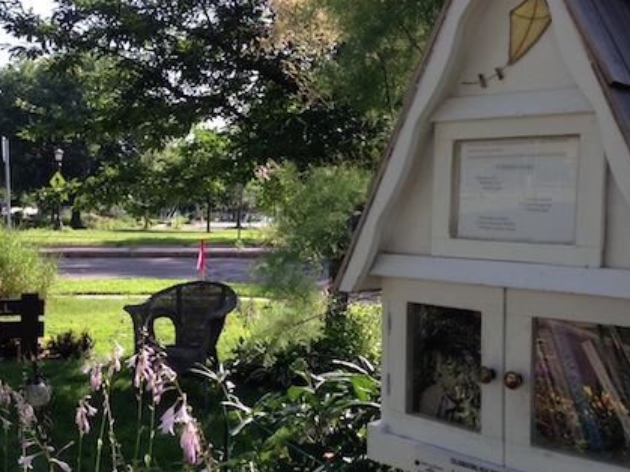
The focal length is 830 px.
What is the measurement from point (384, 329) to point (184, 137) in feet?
19.1

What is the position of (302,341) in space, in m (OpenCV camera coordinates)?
(-0.09, 0.75, 5.90)

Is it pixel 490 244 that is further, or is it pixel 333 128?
pixel 333 128

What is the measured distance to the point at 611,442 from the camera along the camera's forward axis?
1915 mm

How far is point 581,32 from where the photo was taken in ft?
5.84

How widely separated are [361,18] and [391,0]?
14 cm

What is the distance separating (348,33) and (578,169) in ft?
6.69

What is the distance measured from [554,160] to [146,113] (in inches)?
238

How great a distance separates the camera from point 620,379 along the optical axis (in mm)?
1906

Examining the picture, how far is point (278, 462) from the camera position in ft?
11.2

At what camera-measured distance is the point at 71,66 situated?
25.5 ft

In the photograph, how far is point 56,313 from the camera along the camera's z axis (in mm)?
11238

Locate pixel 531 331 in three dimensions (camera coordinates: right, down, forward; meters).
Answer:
(0.51, 0.23, 2.00)

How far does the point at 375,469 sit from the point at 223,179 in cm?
495

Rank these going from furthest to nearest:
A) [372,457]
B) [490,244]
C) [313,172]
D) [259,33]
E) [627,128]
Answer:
[259,33], [313,172], [372,457], [490,244], [627,128]

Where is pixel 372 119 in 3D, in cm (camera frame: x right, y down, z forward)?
(36, -73, 527)

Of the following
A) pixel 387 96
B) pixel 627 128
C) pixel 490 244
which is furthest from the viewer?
pixel 387 96

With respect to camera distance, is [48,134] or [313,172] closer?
[313,172]

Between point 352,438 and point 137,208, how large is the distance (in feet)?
16.6

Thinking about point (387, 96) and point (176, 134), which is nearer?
point (387, 96)

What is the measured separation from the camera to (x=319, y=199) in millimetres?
5169

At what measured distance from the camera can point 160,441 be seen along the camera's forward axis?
5.61 m

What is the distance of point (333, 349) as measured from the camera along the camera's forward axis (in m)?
6.67
